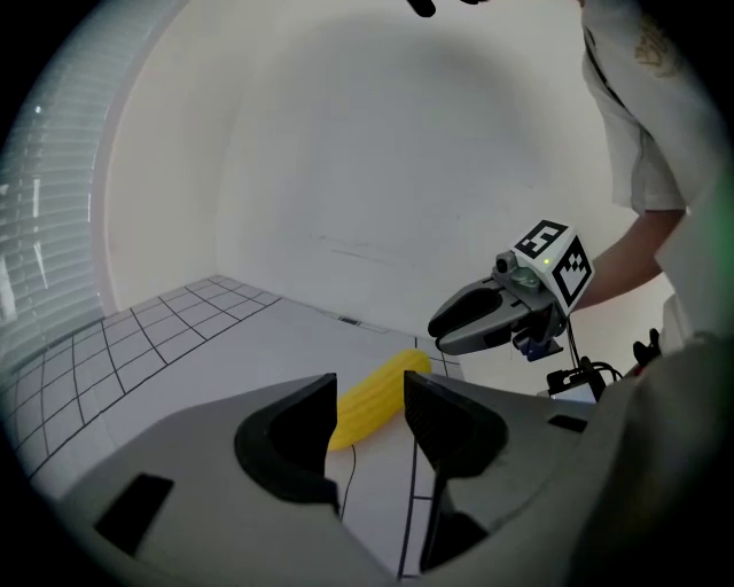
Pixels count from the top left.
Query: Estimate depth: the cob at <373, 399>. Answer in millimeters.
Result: 149 mm
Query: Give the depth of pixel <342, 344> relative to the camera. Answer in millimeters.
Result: 271 mm
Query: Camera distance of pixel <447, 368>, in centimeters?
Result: 26 cm
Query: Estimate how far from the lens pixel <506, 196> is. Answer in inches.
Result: 9 in
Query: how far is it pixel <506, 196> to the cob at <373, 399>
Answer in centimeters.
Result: 37 cm
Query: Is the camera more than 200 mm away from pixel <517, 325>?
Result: nope
